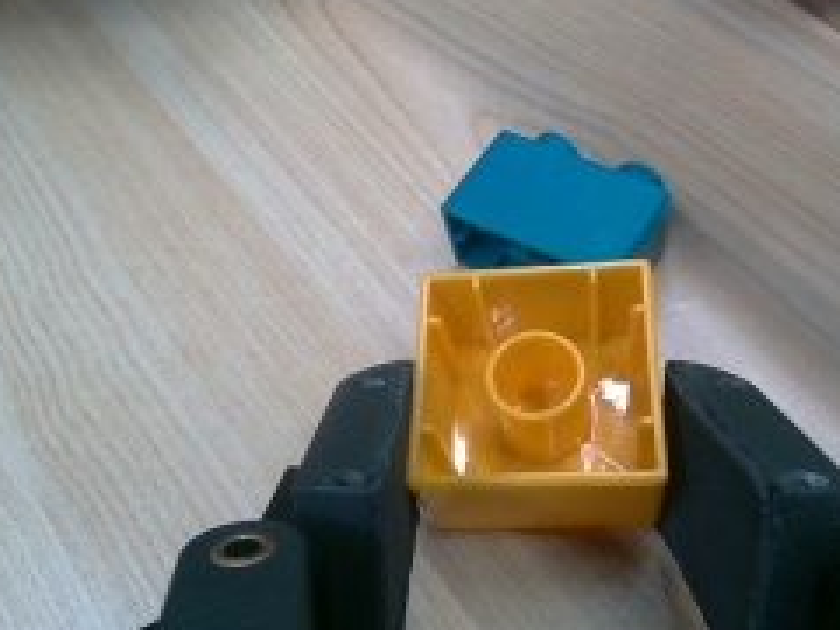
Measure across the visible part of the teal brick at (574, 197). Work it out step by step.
Actual size ≈ 3.5 cm
Edges: (446, 197), (670, 197)
Size in pixels = 670 - 446 = 224 px
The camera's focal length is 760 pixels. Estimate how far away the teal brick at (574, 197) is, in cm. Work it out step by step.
Distance from the camera = focal length · actual size / size in pixels = 760 · 3.5 / 224 = 11.9 cm
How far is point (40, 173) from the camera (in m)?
0.166
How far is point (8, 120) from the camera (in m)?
0.177
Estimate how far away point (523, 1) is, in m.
0.165
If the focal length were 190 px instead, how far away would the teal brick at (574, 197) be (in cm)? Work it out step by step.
Distance from the camera = focal length · actual size / size in pixels = 190 · 3.5 / 224 = 3.0 cm
